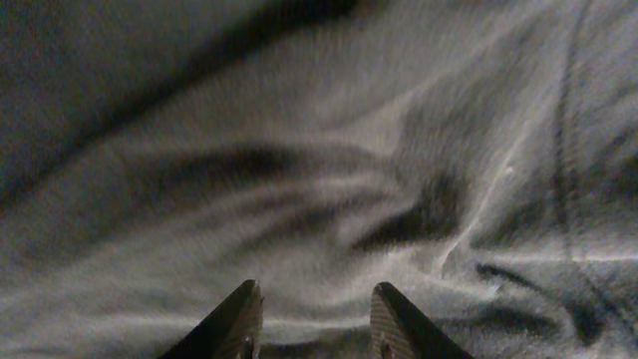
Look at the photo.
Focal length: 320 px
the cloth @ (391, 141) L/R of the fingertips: Right.
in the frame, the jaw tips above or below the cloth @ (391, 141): Below.
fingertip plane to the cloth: 2.7 cm.
